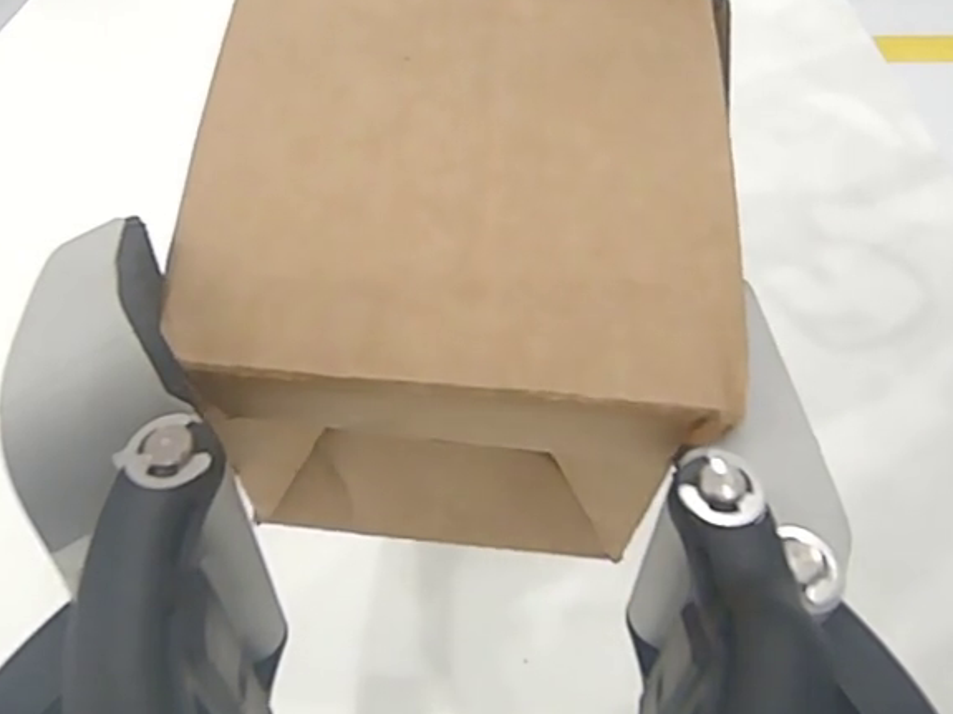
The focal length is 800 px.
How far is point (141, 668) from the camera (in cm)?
6.9
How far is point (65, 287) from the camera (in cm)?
10.5
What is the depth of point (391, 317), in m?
0.104
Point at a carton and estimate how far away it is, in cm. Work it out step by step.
Position in the image: (464, 183)
Endpoints: (180, 209), (744, 281)
Apparent span = √((744 - 180)² + (281 - 209)²) = 569 px
Real span ≈ 7.9 cm
Depth = focal length · real span / apparent span = 800 · 7.9 / 569 = 11.1 cm
